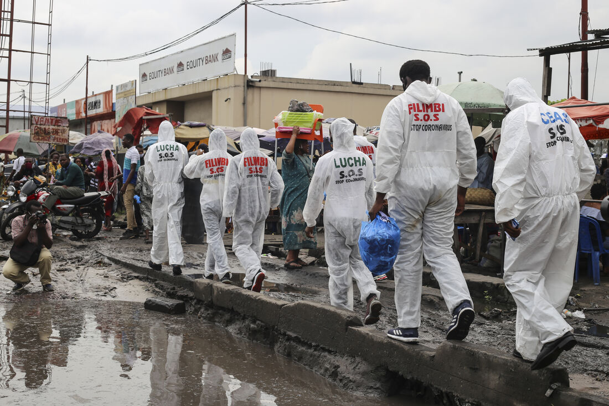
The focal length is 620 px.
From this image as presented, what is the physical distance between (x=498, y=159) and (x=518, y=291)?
2.55ft

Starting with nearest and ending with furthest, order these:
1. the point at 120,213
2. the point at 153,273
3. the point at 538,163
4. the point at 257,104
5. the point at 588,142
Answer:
the point at 538,163 → the point at 153,273 → the point at 588,142 → the point at 120,213 → the point at 257,104

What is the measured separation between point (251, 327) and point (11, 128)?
59276 mm

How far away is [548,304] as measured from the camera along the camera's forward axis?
3.39 m

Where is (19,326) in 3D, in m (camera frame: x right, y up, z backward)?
(-2.67, -1.15, -5.78)

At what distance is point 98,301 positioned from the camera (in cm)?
724

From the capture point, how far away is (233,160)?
7.09 meters

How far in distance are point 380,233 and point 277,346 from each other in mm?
1699

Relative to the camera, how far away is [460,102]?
11328 mm

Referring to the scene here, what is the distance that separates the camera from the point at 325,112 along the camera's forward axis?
26.1 metres

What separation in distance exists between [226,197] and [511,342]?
3362 mm

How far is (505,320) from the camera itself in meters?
6.37

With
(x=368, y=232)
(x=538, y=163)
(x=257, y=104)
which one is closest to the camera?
(x=538, y=163)

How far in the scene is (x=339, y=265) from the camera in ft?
18.5

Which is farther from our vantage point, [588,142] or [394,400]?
[588,142]

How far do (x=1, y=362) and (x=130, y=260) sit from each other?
5.12 meters

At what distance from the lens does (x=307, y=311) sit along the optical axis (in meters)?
5.06

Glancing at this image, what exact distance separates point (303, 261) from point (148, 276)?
2.25 metres

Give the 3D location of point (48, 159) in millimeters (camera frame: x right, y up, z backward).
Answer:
(-6545, 1125, -15773)

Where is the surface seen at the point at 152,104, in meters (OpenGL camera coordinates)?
(-7.62, 4.92, -30.92)

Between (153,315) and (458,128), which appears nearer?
(458,128)

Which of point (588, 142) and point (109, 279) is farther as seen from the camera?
point (588, 142)

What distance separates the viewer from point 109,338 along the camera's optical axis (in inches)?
215
